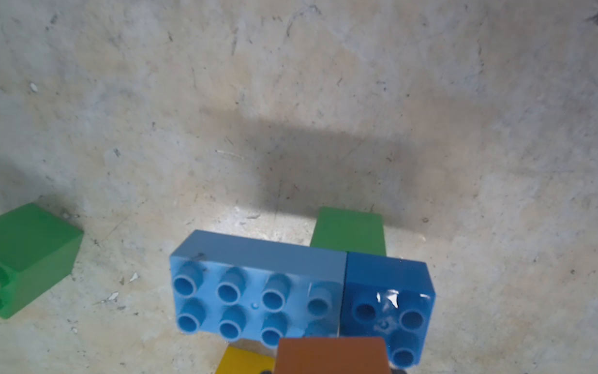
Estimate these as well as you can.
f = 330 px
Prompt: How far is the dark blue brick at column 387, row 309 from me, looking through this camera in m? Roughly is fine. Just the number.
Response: 0.12

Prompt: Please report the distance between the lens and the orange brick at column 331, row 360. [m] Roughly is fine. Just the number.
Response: 0.09

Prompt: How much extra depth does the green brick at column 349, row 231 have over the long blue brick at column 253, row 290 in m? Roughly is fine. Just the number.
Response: 0.03

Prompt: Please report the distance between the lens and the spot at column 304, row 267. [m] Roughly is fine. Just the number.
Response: 0.12

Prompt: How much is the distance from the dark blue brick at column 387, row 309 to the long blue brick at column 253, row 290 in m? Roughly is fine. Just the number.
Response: 0.05

